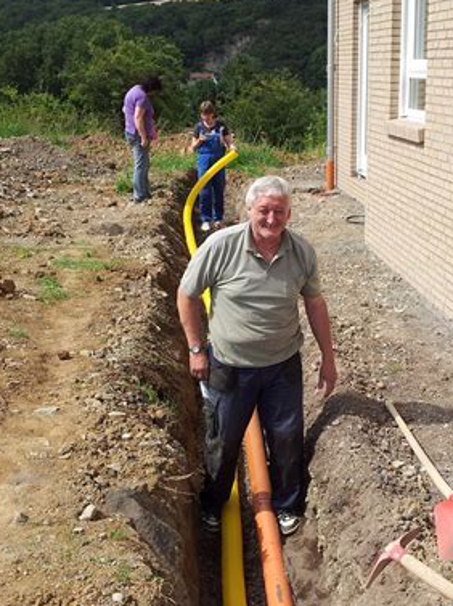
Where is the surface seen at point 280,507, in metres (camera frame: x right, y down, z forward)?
(0.34, 1.30, 5.29)

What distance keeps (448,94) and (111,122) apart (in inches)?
759

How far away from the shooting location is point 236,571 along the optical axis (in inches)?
190

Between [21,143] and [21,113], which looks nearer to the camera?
[21,143]

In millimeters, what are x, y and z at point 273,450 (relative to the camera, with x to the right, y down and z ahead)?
(294, 915, 5167)

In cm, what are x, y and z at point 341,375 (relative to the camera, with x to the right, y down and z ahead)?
(82, 51, 592)

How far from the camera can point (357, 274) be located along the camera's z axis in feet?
28.3

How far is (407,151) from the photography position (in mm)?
7865

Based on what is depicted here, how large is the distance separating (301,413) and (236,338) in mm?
686

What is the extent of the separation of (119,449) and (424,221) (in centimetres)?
379

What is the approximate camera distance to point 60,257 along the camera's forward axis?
956cm

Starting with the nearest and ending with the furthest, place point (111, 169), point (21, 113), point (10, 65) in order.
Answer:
1. point (111, 169)
2. point (21, 113)
3. point (10, 65)

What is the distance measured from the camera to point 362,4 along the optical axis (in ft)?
40.8

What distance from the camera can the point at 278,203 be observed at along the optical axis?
4.46m

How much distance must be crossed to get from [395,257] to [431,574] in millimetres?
6011

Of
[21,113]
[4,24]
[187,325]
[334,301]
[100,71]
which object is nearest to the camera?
[187,325]

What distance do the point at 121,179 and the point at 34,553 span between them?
11.6 metres

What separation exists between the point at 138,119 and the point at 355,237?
3.66 m

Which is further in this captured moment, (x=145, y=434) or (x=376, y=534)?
(x=145, y=434)

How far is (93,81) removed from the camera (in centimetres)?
3763

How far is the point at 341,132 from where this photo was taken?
44.0 ft

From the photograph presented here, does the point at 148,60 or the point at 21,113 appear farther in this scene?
the point at 148,60

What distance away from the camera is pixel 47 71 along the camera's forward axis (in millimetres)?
44821
